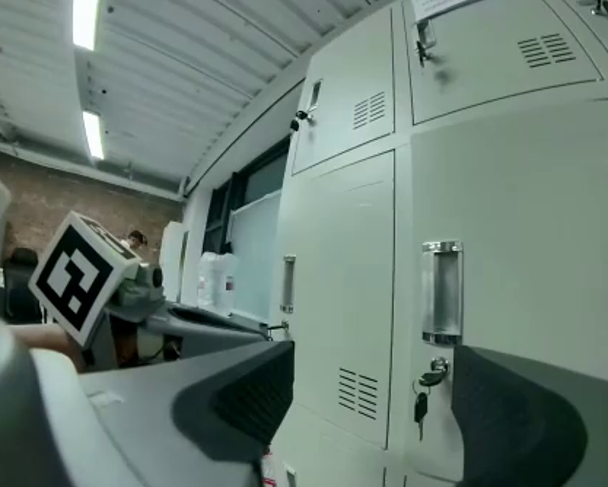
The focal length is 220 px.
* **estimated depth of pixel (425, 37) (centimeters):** 26
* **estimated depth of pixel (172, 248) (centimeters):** 358
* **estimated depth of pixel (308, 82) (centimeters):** 54
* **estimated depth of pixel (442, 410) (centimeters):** 17
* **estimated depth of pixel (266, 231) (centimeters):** 224
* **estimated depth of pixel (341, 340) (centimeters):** 30
